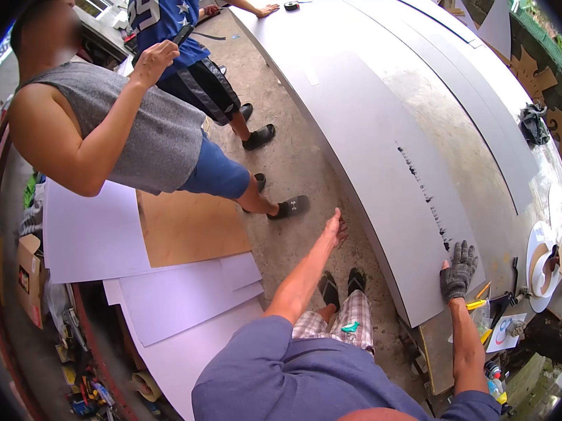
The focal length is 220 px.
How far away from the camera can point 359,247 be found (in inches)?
49.98

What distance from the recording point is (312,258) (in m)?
0.529

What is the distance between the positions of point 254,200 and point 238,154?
72.2 cm

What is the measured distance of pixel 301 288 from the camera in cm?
44.8

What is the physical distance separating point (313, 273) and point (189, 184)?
458 millimetres

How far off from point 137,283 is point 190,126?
24.73 inches

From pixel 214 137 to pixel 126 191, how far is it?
3.338 feet

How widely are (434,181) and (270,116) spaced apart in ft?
4.357

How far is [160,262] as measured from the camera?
833mm

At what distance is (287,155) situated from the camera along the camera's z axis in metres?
1.489

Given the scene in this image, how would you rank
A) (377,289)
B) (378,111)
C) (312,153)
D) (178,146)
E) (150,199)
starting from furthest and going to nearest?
1. (312,153)
2. (377,289)
3. (150,199)
4. (378,111)
5. (178,146)

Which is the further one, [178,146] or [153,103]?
[178,146]

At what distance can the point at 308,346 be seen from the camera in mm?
434

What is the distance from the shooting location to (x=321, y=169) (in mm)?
1381

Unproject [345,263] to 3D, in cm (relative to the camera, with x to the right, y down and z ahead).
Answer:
(40.2, 32.9, 127.3)

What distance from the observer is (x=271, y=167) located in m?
1.513

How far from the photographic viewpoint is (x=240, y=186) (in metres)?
0.814

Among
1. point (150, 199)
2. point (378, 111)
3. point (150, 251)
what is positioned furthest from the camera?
point (150, 199)

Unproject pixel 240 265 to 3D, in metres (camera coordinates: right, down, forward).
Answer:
(-0.250, 0.341, 1.299)

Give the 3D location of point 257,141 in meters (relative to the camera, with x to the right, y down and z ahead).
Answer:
(-0.170, -0.498, 1.496)

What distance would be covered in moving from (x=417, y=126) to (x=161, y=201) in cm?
117.5

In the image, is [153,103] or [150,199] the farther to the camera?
[150,199]
